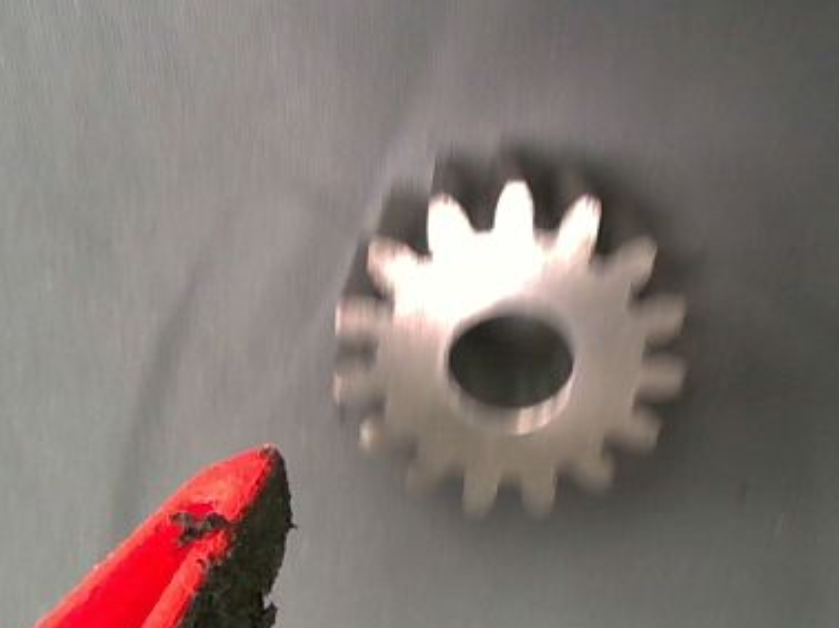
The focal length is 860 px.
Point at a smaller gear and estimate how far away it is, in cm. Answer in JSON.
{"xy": [511, 274], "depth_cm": 9.9}
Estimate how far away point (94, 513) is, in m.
0.133
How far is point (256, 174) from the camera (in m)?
0.117
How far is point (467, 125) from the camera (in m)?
0.117
